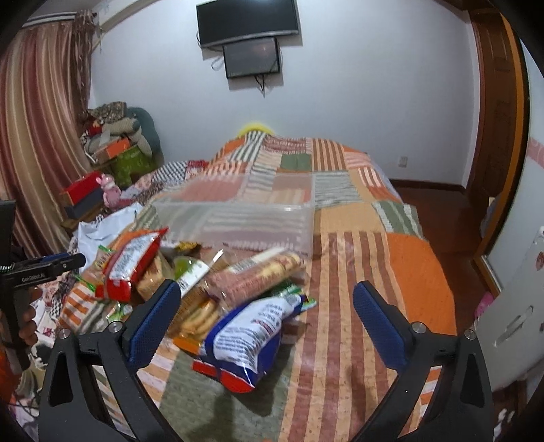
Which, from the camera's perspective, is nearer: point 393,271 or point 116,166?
point 393,271

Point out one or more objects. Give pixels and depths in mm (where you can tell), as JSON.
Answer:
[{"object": "clear plastic bin", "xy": [238, 220]}, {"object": "red packet", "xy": [132, 261], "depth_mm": 208}, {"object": "wooden door", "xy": [499, 112]}]

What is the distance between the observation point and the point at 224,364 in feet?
0.394

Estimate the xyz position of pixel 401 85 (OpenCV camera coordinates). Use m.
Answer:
(1.056, -1.093, 1.106)

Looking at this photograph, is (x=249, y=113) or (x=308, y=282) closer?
(x=308, y=282)

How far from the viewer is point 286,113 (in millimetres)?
1431

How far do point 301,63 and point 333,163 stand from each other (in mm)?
1083

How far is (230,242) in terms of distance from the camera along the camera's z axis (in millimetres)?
316

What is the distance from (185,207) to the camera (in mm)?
299

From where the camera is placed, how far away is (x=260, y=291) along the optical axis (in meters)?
0.196

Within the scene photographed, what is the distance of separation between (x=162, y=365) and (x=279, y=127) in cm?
164.0

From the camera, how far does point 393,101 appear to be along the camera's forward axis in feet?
3.971

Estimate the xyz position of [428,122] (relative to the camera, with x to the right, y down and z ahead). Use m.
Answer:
(1.375, -0.879, 1.223)

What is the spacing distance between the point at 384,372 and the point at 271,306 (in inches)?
5.02

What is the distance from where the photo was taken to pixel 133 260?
20.9cm

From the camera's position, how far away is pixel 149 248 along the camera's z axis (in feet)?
0.766

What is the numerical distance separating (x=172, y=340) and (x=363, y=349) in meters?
0.192
